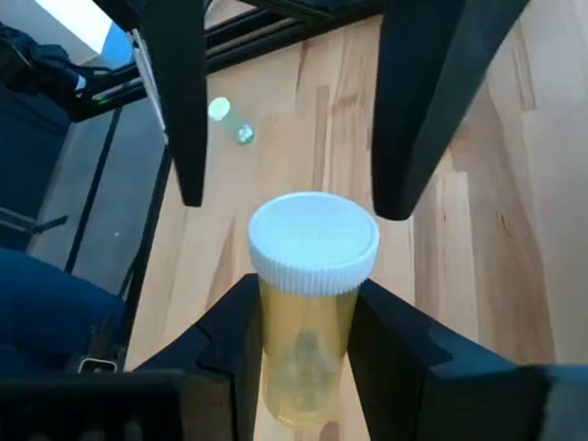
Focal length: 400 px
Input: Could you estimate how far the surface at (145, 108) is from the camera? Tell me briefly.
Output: It's 211.0 cm away.
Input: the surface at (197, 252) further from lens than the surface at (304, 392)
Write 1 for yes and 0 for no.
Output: 1
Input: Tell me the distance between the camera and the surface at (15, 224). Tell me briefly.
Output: I'd say 205.1 cm.
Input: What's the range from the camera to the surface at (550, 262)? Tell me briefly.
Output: Roughly 29.1 cm.
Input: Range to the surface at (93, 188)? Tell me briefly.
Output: Maybe 204.0 cm.
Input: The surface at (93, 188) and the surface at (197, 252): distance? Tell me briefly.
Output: I'd say 187.1 cm.
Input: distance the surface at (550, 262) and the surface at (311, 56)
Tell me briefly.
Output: roughly 33.9 cm
